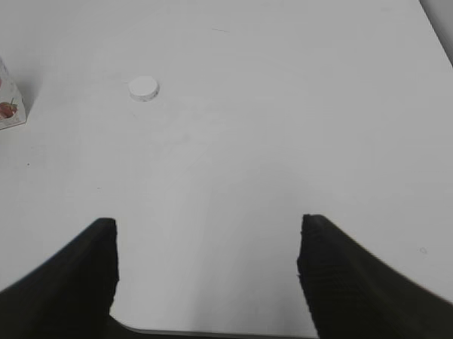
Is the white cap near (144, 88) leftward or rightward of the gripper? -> left
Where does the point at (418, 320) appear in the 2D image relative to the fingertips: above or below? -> Below.
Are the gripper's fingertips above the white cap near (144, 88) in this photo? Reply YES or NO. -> NO.
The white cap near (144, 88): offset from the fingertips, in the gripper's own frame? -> Left 8.0 cm, down 3.6 cm and forward 39.6 cm.
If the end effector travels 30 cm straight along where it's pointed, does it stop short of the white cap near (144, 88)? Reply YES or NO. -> YES.
